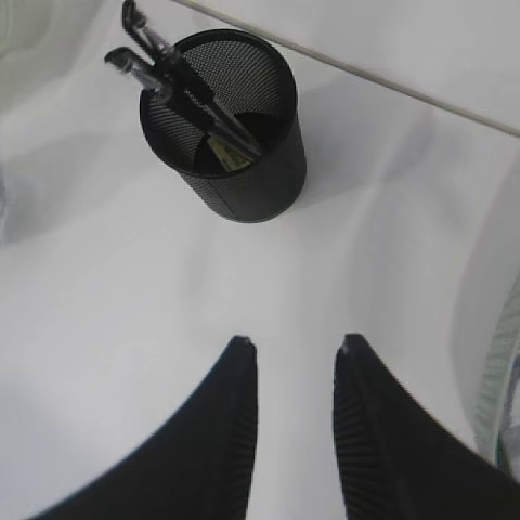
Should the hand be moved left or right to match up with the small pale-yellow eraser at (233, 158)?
left

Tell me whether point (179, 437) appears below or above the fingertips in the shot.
below

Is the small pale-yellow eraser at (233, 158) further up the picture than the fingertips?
yes

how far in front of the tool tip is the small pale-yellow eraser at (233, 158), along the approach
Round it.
approximately 0.25 meters

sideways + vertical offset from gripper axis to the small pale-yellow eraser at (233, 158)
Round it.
0.04 meters left, then 0.03 meters down

